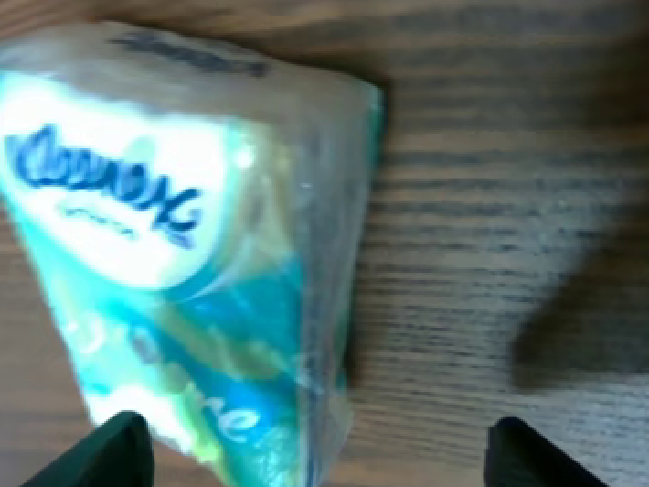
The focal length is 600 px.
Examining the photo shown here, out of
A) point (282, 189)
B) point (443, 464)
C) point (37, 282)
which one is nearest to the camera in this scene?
point (282, 189)

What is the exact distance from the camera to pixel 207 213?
0.218 feet

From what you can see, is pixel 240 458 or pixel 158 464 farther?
pixel 158 464

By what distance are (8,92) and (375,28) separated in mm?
47

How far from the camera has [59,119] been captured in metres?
0.070

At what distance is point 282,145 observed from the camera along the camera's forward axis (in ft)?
0.205

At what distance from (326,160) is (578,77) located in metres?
0.032

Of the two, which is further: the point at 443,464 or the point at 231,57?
the point at 443,464

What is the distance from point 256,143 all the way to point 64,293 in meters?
0.045

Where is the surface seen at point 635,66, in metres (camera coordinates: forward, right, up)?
(0.067, 0.036, 0.020)

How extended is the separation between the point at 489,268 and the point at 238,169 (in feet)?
0.151

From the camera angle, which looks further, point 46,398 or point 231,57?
point 46,398

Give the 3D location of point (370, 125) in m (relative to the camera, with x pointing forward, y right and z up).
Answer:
(0.081, 0.006, 0.016)

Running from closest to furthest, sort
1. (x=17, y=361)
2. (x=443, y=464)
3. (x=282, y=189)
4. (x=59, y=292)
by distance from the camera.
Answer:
(x=282, y=189) → (x=59, y=292) → (x=443, y=464) → (x=17, y=361)

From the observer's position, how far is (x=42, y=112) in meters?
0.070

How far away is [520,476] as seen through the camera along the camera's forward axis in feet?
0.265

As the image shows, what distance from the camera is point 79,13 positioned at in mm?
95

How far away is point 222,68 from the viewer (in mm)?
77

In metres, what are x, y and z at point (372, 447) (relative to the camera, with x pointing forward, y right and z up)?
(0.132, 0.010, -0.045)

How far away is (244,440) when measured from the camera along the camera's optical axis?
0.090 meters

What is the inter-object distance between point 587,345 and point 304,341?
0.046 meters

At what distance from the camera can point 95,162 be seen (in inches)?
2.72
